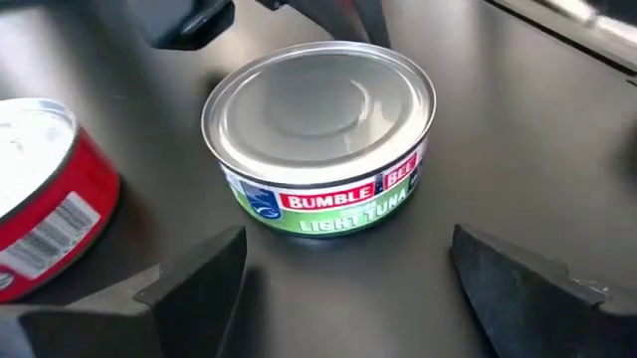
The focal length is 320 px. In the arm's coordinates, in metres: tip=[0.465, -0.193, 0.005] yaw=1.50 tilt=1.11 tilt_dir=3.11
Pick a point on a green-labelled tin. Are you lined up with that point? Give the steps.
Green-labelled tin: pixel (320, 139)
Where the gripper would land, going straight down: (351, 238)
Gap right in the image ≈ -0.008 m
Gap up in the image ≈ 0.019 m
Image right, in the arm's axes = (cos(yaw), sin(yaw)) = (cos(1.50), sin(1.50)) = (0.071, 0.997)
Image up, in the arm's axes = (-sin(yaw), cos(yaw)) = (-0.997, 0.071)
Move = gap right × image right + gap up × image up = -0.008 × (0.071, 0.997) + 0.019 × (-0.997, 0.071) = (-0.020, -0.007) m
Goal = tip + move = (0.465, -0.193) + (-0.020, -0.007) = (0.445, -0.200) m
Length of the move = √((-0.020)² + (-0.007)²) = 0.021 m
Lined up (within 0.02 m)? 0.021 ≥ 0.02, so no
